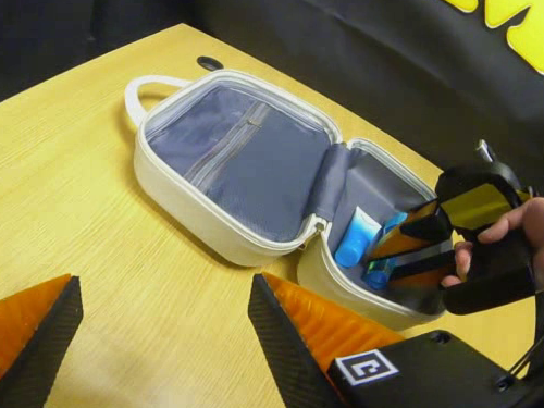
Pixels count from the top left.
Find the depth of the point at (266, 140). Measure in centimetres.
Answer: approximately 41.0cm
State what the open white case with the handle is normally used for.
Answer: It is used to store and carry small items such as toiletries.
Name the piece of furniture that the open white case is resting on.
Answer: A wooden table
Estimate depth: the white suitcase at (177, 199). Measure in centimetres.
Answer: approximately 28.3cm
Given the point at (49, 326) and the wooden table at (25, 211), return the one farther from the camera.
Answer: the wooden table at (25, 211)
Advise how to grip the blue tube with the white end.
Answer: Grip it gently, without squeezing.
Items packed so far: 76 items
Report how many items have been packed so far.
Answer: 76 items have been packed so far.
